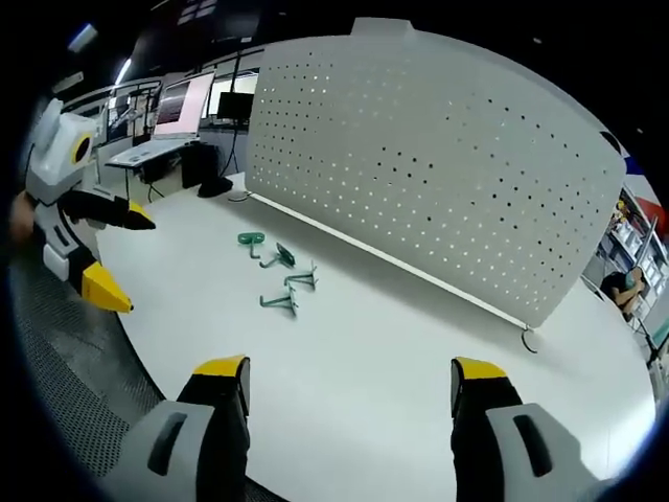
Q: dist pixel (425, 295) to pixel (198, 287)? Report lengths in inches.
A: Around 13.0 inches
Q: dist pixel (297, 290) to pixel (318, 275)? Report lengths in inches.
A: Around 1.7 inches
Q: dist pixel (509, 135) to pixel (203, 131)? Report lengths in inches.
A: Around 118.6 inches
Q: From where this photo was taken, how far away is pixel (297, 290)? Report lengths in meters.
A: Around 0.282 meters
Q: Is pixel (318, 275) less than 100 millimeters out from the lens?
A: Nope
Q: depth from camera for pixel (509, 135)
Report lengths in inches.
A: Around 8.1 inches
